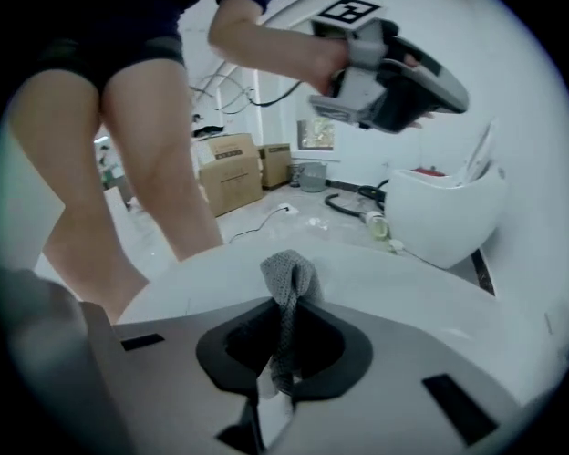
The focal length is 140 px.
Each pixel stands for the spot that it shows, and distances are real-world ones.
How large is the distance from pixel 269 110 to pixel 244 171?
1711 millimetres

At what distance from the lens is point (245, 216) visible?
3.925 ft

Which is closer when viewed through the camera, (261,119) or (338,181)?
(338,181)

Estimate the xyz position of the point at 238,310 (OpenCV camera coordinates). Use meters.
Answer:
(-0.029, 0.051, 0.076)

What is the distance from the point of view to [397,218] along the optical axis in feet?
2.198

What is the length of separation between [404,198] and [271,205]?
1.084 m

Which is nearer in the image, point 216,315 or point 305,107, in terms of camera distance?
point 216,315

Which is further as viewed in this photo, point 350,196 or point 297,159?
point 297,159

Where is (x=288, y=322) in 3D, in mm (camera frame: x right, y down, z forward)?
(3, 68, 88)

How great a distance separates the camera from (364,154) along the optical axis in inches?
50.72

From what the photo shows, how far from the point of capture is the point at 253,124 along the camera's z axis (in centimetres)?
228.1

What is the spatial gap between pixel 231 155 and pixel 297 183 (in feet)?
3.150

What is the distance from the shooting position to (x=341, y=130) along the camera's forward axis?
4.454 ft

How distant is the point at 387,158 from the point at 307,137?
4.000 feet

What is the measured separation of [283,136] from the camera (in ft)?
6.833

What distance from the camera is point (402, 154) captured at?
3.273 feet

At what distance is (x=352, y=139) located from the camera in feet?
4.302
